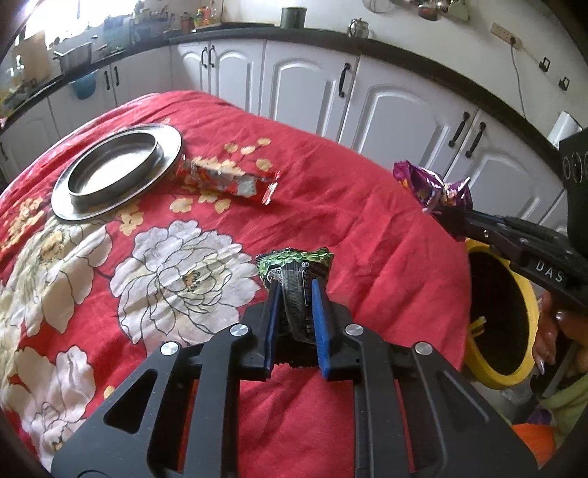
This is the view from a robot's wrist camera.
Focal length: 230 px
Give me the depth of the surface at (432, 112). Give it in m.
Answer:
0.500 m
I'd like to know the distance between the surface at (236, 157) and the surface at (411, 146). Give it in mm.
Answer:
610 mm
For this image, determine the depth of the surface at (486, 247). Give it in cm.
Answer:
30.3 cm
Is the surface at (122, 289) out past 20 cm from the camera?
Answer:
no
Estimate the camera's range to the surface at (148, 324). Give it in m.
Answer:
0.119 m
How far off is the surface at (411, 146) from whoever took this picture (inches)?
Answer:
24.2 in
